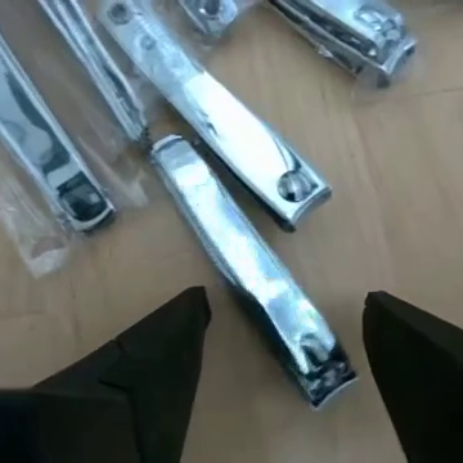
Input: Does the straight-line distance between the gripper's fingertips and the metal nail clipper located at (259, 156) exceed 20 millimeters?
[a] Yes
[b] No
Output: [a] Yes
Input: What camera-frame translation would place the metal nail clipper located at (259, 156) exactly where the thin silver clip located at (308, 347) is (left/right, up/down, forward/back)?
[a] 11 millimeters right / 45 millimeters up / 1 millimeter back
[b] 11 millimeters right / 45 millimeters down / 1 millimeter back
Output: [b] 11 millimeters right / 45 millimeters down / 1 millimeter back
